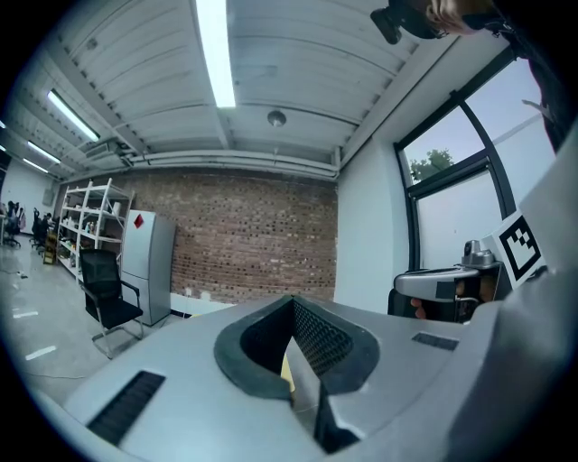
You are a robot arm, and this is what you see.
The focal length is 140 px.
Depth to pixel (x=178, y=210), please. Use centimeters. 181.1 cm
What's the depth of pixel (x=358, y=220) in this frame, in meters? 1.664 m
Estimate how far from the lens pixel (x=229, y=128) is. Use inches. 62.6 in
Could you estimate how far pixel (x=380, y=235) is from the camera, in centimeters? 126.8 cm
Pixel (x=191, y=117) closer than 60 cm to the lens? no
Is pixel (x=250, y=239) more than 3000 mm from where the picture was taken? no
